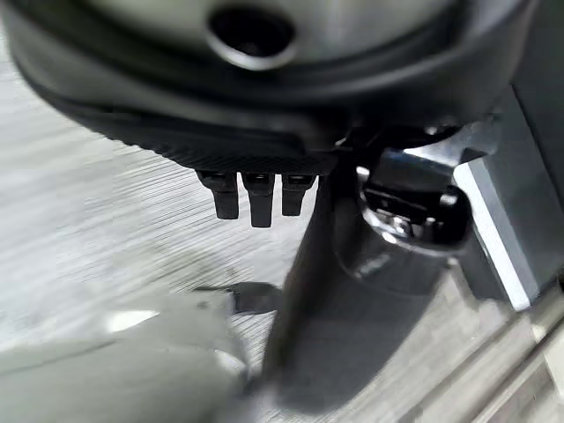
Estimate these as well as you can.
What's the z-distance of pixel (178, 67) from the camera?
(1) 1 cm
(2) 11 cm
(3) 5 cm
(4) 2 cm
3

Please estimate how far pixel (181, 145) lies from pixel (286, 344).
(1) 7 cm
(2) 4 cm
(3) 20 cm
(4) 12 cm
1

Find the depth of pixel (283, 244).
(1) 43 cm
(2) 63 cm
2

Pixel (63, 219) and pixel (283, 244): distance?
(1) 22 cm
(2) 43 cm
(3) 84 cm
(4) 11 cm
2

